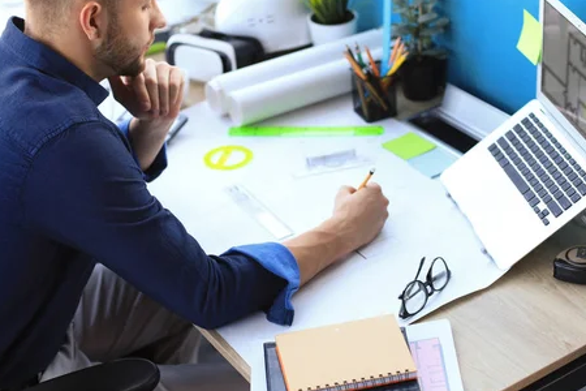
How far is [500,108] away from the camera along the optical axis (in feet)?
6.01

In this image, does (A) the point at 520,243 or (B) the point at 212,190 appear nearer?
(A) the point at 520,243

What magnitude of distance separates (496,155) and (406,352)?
1.60 feet

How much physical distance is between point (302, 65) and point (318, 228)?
62cm

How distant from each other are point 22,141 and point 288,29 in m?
1.02

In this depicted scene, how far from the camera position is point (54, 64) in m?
1.35

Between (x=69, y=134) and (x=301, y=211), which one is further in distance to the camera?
(x=301, y=211)

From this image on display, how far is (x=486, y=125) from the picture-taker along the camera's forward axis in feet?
5.76

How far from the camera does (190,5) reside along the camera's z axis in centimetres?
256

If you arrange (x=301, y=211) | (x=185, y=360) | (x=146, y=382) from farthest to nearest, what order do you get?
(x=185, y=360), (x=301, y=211), (x=146, y=382)

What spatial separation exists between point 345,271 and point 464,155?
0.35 metres

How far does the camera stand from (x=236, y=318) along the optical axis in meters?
1.35

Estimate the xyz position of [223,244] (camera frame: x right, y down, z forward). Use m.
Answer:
(-0.12, 0.08, 1.54)

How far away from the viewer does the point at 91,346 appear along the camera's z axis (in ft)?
5.85

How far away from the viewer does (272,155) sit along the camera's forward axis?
1.78m

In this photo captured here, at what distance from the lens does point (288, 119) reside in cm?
192

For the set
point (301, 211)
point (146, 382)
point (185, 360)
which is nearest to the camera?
point (146, 382)

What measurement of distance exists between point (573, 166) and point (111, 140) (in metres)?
0.72

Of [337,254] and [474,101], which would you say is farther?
[474,101]

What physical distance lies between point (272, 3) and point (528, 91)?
0.70 meters

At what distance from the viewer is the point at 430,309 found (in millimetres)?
1325

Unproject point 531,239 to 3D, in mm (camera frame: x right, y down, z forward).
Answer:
(373, 68, 1371)

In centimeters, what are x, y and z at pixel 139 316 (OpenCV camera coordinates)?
(-31, 24, 182)
